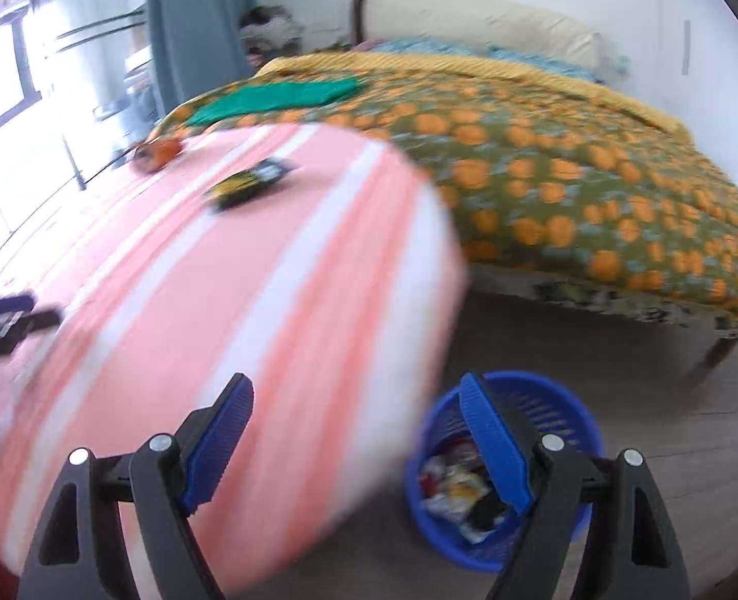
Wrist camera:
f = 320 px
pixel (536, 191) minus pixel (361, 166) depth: 69 millimeters
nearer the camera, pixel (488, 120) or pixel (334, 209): Pixel (334, 209)
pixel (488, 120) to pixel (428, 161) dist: 135 millimeters
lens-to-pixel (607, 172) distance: 354 millimeters
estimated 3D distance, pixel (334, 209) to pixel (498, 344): 577 millimeters
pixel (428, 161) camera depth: 405 millimeters
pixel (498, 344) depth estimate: 687 millimeters
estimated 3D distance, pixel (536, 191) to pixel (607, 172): 150 millimeters
